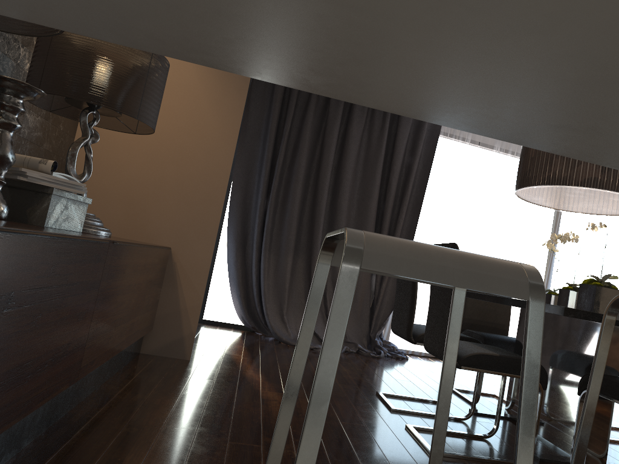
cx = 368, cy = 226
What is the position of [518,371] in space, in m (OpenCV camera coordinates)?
(0.70, 0.68, 2.48)

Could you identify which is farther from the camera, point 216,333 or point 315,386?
point 216,333

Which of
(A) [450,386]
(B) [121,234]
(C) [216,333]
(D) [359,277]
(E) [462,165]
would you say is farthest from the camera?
(E) [462,165]

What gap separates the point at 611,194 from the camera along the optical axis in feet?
9.59

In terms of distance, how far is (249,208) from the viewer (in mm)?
5217

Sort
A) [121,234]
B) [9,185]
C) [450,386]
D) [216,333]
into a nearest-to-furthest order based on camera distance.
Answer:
[450,386] → [9,185] → [121,234] → [216,333]

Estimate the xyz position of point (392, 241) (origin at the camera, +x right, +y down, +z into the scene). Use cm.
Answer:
(4, 2, 86)

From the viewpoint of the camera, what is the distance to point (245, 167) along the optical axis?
204 inches

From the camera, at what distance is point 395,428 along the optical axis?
2.71 meters

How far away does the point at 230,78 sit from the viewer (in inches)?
140

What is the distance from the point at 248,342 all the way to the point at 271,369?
3.36 feet

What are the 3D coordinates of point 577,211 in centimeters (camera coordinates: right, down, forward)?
(140, -10, 356)

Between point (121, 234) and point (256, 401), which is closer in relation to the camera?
point (256, 401)

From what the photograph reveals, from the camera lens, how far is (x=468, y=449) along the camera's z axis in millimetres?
2577

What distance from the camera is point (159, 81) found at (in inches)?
104

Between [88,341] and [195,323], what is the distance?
4.71 feet

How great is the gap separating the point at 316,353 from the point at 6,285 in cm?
358

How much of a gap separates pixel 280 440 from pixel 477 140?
17.5ft

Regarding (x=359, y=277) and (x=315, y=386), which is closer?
(x=315, y=386)

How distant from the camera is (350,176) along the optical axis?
5.38 metres

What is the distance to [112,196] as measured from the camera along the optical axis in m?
3.37

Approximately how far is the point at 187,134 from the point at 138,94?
3.19ft

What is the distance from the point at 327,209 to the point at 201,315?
1607 mm
